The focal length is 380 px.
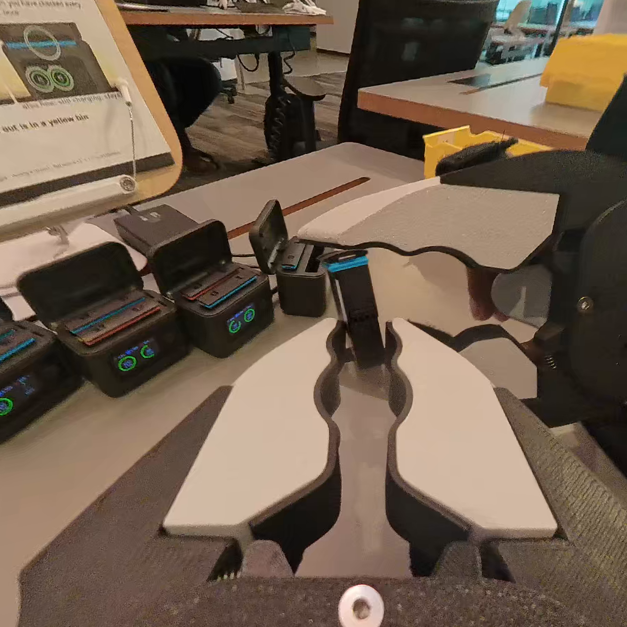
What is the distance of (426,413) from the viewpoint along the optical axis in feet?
0.267

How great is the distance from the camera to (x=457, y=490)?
2.48 inches

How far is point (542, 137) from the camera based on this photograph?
0.599 metres

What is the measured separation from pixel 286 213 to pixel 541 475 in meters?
0.553

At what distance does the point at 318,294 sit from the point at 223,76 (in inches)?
205.27

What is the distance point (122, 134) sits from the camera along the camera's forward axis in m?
0.390

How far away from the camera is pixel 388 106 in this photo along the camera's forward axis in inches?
30.66

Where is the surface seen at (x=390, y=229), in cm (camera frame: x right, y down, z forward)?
(2.9, -2.9, 13.4)

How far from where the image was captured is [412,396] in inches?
3.43

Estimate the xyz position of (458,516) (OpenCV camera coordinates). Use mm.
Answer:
(25, 35, 58)

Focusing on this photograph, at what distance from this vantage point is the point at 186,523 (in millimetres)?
63

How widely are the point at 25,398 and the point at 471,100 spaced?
849 millimetres

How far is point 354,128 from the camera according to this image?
3.952 feet

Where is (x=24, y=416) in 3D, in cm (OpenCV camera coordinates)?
(-19.9, 7.6, 29.7)

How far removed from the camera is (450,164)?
15.2 centimetres

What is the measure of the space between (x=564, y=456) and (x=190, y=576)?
0.070 m
